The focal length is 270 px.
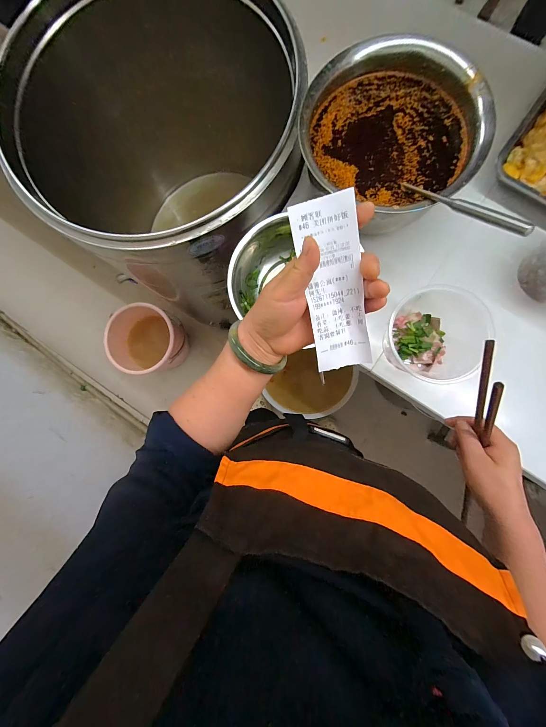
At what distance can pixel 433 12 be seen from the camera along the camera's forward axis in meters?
0.589

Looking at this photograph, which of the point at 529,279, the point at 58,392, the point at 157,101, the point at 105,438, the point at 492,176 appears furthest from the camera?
the point at 58,392

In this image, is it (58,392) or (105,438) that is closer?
(105,438)

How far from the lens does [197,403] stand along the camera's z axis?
290 mm

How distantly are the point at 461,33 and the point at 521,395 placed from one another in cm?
129.6

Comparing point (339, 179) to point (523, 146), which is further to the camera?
point (523, 146)

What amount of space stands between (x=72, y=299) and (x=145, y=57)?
1.439 metres

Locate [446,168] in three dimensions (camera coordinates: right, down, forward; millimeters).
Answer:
(304, -341, 465)

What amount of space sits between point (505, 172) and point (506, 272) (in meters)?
0.193

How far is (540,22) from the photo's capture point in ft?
3.654

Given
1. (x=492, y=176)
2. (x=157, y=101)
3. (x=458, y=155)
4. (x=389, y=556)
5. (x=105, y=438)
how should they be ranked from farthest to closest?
(x=105, y=438), (x=157, y=101), (x=492, y=176), (x=458, y=155), (x=389, y=556)

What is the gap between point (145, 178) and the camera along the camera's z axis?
3.133 ft

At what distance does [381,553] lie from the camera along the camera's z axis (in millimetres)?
183

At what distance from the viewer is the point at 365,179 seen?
0.470 m

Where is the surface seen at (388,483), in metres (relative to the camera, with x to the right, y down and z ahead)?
(0.131, 0.135, 0.299)

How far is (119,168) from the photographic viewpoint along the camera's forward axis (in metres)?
0.893

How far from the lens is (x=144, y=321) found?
1257mm

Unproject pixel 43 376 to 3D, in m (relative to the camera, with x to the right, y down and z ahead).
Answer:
(-1.034, 0.059, 1.199)

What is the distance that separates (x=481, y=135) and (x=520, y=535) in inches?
22.80

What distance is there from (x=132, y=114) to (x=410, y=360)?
1078mm

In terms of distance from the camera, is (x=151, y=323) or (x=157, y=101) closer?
(x=157, y=101)

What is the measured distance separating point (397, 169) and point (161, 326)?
1.155 metres

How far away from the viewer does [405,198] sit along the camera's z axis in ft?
1.519
